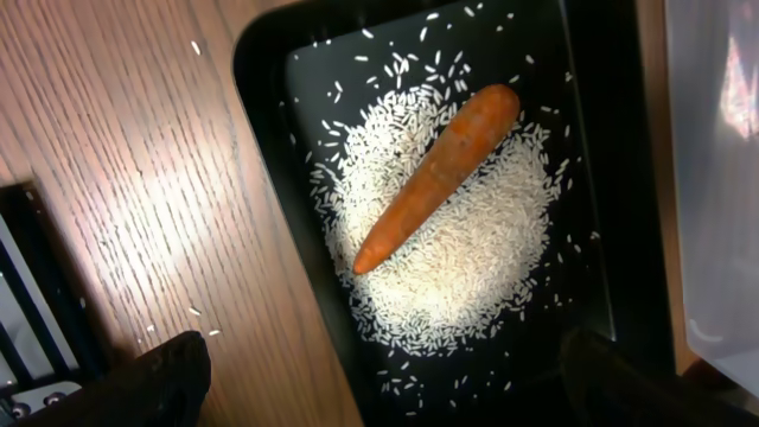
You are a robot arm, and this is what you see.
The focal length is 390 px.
Operator: If the image gets a direction arrow showing which way the gripper must move to reach the carrot at (478, 128), does it point right or left?
[1] right
[2] left
Robot: [1] right
Operator: Hand placement for shoving the carrot at (478, 128) away from the gripper: left or right side of it, from the camera's view?
[1] left
[2] right
Robot: [1] left
